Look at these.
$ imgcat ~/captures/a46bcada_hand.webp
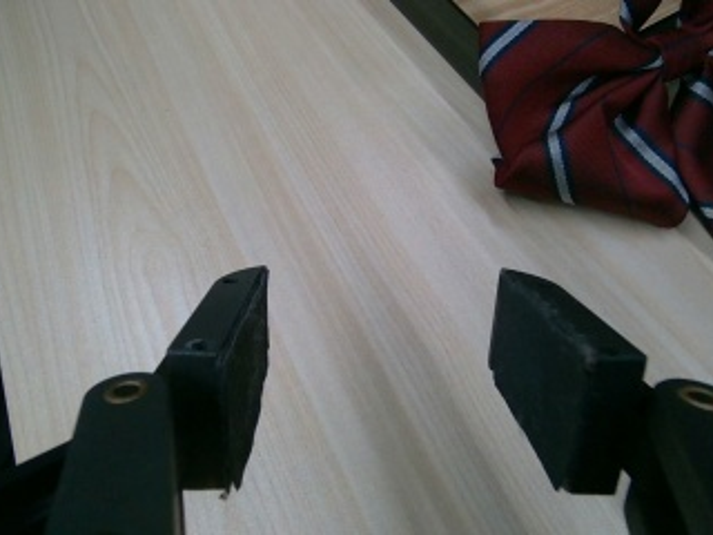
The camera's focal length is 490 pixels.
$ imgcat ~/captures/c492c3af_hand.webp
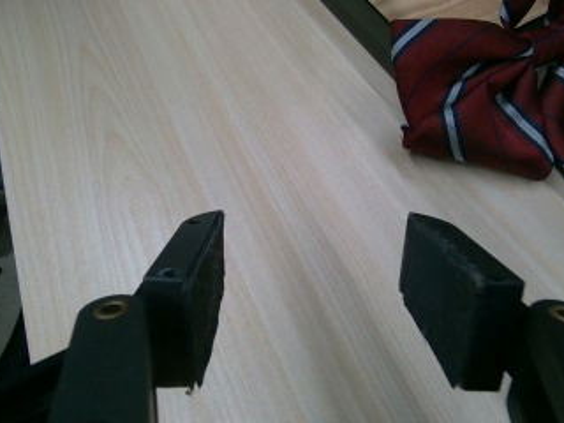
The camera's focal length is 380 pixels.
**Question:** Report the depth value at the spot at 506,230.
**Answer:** 175 mm, roughly.

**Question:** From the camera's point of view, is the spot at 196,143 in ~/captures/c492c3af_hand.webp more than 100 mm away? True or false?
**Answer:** true

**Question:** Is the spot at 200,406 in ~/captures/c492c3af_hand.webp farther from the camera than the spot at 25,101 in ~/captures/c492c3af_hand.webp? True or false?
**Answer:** false

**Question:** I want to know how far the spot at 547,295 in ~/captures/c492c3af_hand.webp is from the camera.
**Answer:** Its depth is about 161 mm.

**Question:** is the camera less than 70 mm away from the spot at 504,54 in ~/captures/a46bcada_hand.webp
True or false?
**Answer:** false

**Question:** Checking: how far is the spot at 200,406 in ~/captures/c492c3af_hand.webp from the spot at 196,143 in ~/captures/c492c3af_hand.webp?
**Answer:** 135 mm or so.

